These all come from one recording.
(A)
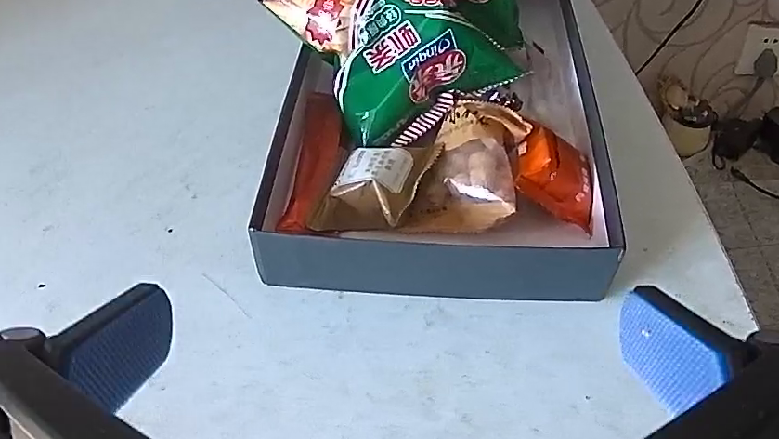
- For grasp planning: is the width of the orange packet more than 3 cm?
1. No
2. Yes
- 2
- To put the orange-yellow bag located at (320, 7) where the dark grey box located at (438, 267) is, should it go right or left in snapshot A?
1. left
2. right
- 2
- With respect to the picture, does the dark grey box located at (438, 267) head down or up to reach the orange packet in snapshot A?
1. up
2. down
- 1
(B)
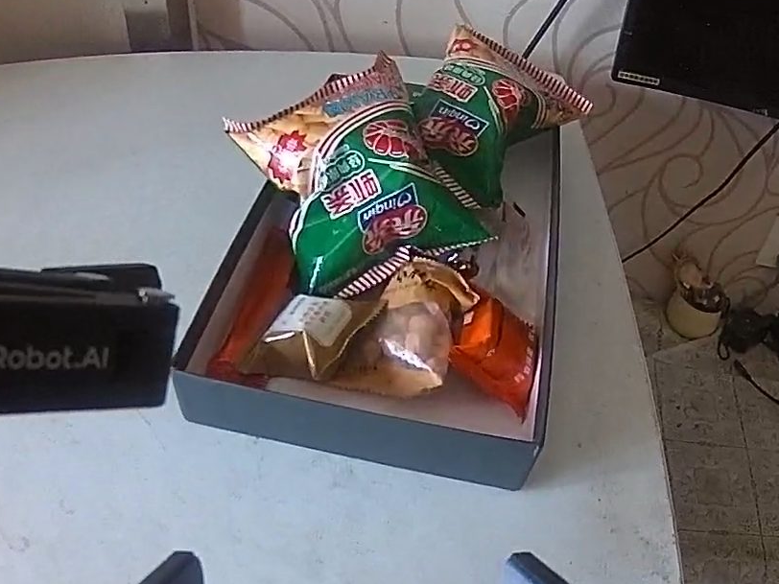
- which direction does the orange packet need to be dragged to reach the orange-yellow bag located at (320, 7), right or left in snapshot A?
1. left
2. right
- 1
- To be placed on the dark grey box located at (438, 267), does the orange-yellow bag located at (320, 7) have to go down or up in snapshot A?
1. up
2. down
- 2
